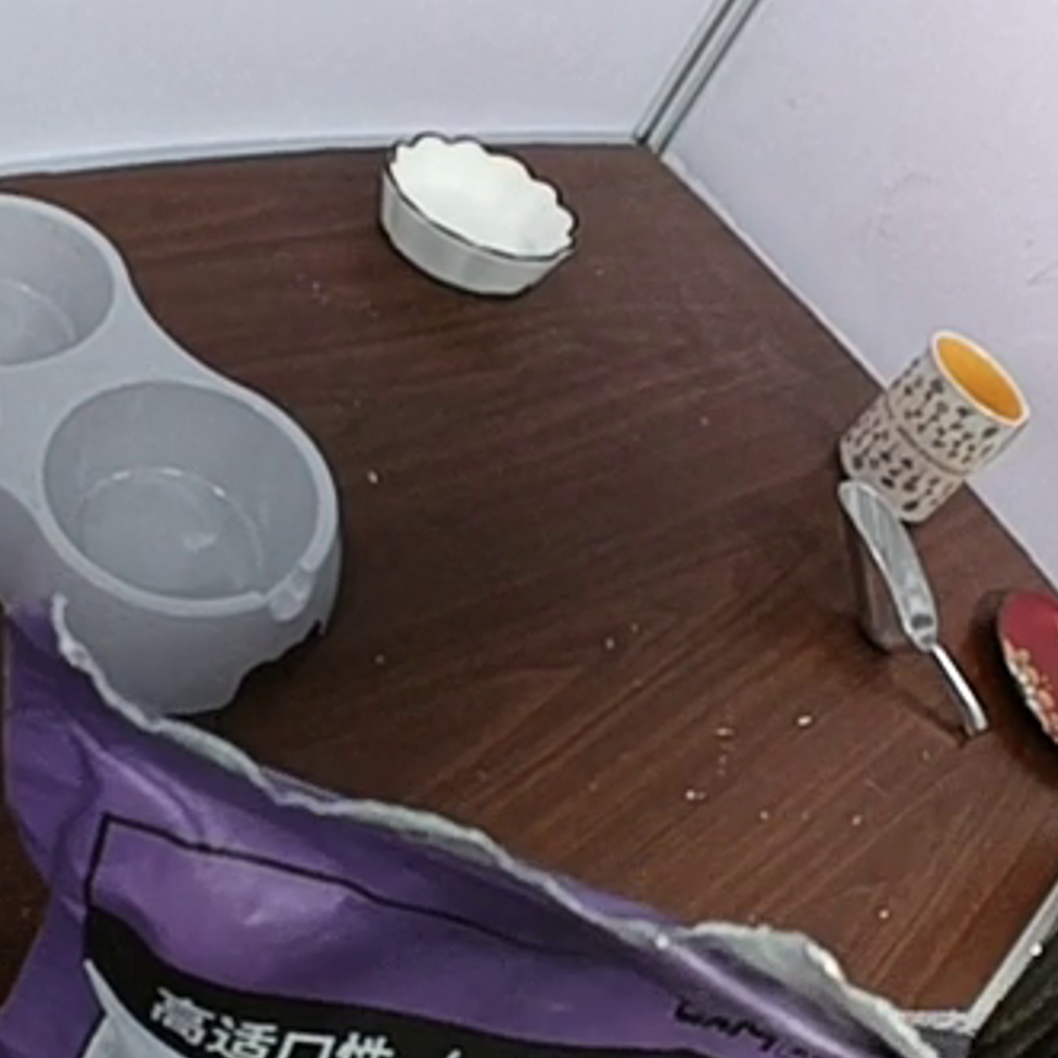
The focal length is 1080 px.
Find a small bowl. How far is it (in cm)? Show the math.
Pixel: (471, 218)
Opposite edges: (384, 178), (562, 258)
Size in pixels = √((562 − 384)² + (258 − 178)²) = 195 px
True size ≈ 12.8 cm
Distance = focal length × true size / size in pixels = 1080 × 12.8 / 195 = 70.9 cm
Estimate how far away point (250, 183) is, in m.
0.662
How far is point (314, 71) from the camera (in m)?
0.697
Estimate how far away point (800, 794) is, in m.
0.559
